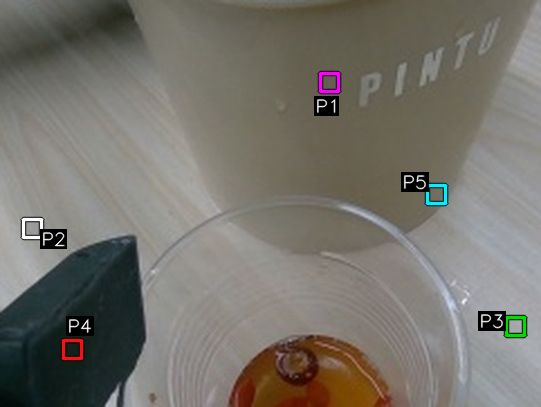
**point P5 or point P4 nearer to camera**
point P4

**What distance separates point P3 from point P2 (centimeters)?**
~22.3cm

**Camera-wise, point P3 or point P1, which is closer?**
point P1

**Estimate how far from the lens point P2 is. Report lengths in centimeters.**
~24.3cm

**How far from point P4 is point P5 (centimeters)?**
~17.2cm

